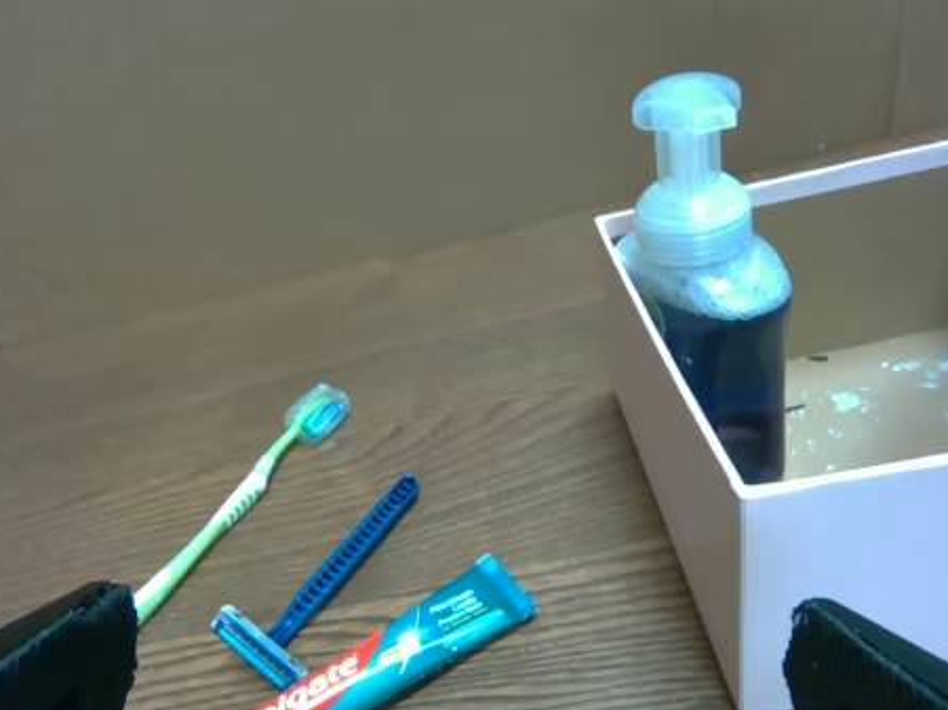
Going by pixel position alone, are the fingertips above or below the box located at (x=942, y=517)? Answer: The fingertips appear below the box located at (x=942, y=517) in the image.
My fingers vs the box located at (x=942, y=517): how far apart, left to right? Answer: Maybe 4.9 in right.
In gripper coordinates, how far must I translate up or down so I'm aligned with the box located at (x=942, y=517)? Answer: Move the gripper 1.4 in down.
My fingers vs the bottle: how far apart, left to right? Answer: Maybe 3.5 in right.
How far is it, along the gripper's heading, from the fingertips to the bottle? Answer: Around 6.6 in to go.
